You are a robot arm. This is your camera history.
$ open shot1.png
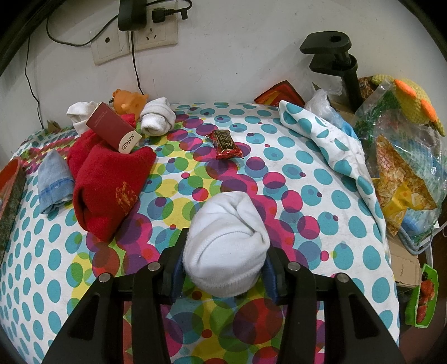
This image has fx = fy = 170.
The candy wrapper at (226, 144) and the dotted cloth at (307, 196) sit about 9.6 cm from each other.
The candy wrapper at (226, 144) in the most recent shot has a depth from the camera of 17.0 cm.
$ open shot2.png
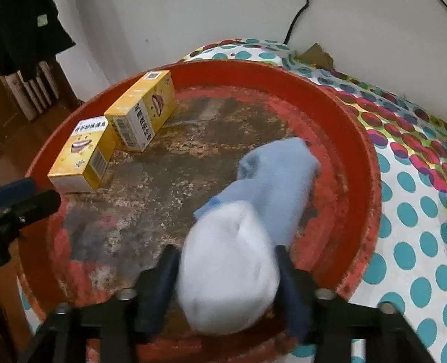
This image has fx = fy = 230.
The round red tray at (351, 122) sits 16.7 cm from the camera.
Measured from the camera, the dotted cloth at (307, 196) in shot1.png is 15.3 cm away.
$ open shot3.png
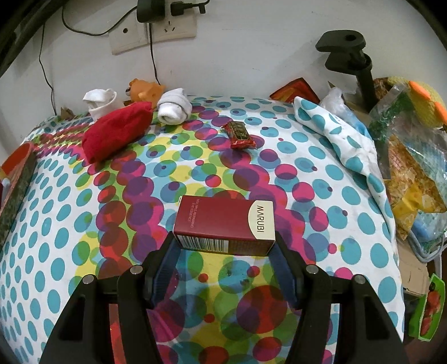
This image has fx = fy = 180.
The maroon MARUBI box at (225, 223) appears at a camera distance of 10.2 cm.
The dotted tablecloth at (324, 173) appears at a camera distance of 16.8 cm.
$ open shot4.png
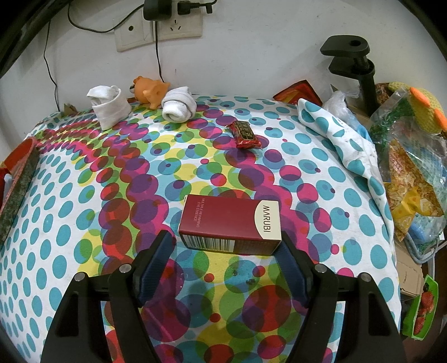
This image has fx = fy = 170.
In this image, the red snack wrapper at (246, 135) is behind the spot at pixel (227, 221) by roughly 6.9 cm.
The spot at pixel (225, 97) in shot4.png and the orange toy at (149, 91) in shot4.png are 13.2 cm apart.
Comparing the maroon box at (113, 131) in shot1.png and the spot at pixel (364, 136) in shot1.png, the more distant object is the spot at pixel (364, 136) in shot1.png.
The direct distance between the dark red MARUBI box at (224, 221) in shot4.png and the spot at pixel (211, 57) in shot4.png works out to 27.6 cm.
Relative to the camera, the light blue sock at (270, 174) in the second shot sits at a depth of 13.4 cm.
